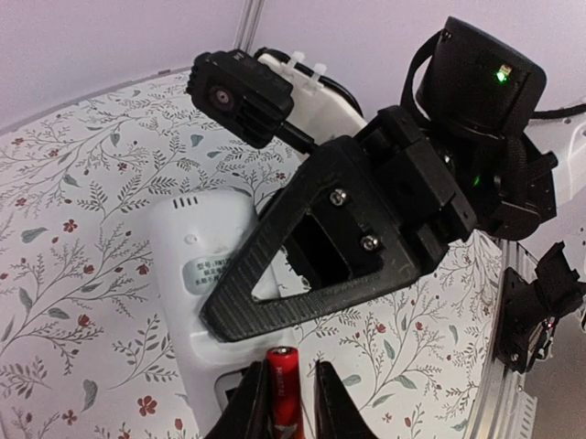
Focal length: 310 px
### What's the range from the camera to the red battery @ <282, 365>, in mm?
Around 86mm.

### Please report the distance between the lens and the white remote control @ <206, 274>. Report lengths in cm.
Around 10.1cm.

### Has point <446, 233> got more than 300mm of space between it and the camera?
No.

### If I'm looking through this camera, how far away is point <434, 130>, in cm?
Around 16.9cm.

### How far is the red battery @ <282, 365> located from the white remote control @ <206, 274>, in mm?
Around 39mm.

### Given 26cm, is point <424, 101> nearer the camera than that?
Yes.

